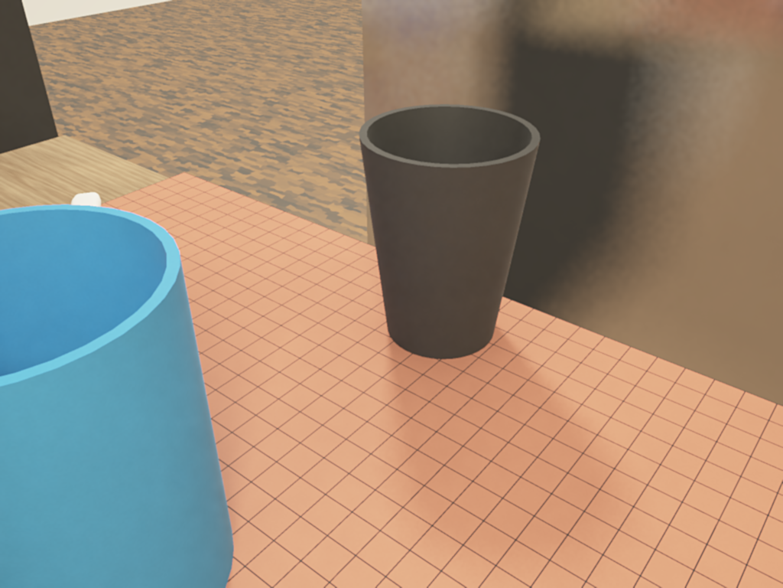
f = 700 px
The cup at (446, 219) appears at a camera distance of 252 mm.
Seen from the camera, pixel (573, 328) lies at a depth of 315 mm.
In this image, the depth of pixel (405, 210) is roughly 255 mm.
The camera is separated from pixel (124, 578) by 165 mm.
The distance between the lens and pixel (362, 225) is 2043 mm.
